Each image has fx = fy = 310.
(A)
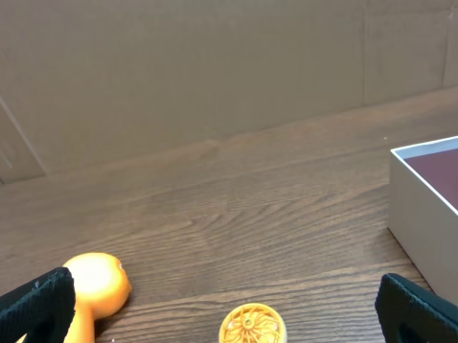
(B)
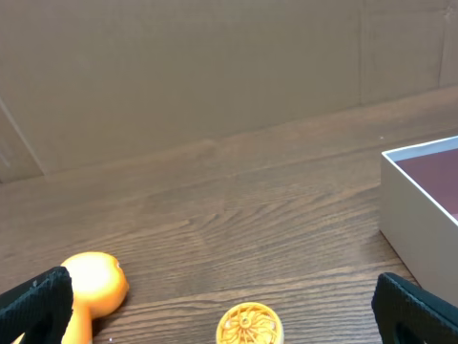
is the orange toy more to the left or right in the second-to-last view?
Left.
